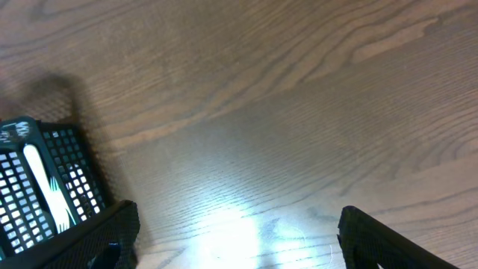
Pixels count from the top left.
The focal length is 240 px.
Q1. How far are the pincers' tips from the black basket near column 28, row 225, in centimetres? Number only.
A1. 42.8

